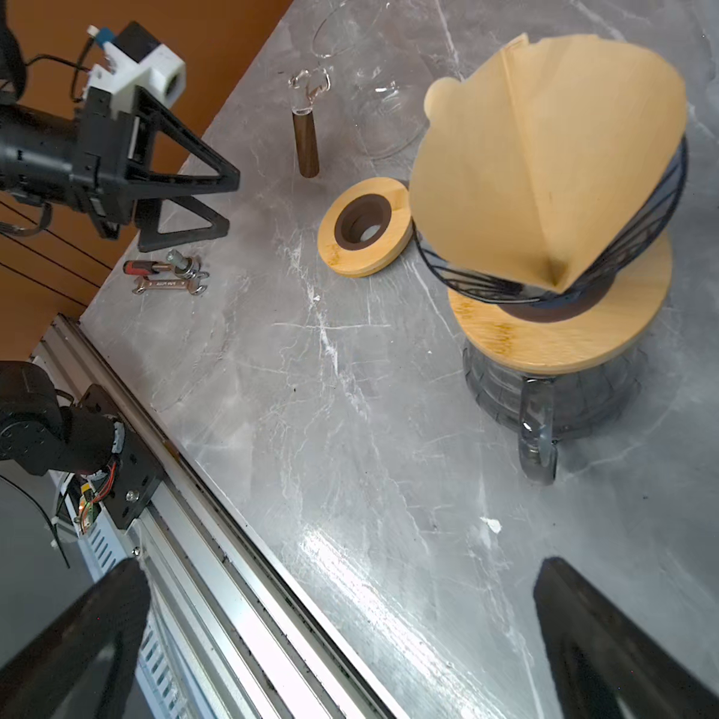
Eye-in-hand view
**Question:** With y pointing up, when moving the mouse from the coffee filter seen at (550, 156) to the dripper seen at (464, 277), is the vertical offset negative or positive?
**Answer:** negative

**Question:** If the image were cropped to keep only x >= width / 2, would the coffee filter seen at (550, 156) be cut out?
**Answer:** no

